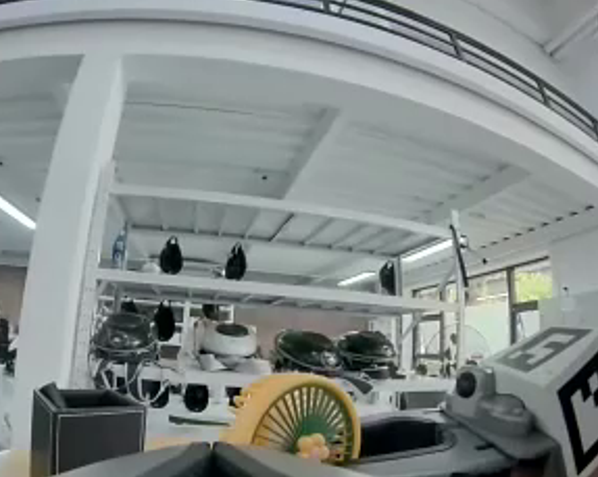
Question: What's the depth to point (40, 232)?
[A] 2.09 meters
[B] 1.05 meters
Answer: B

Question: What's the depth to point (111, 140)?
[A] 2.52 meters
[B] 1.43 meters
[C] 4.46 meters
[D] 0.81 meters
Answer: B

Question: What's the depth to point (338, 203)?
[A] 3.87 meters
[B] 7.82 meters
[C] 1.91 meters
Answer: A

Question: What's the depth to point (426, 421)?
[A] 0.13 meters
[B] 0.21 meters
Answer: B

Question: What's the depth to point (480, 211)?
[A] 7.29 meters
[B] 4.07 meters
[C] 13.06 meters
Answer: B

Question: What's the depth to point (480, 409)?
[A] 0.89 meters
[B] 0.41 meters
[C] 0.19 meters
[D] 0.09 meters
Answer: C

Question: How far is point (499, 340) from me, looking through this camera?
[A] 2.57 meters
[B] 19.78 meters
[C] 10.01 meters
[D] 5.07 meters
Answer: D

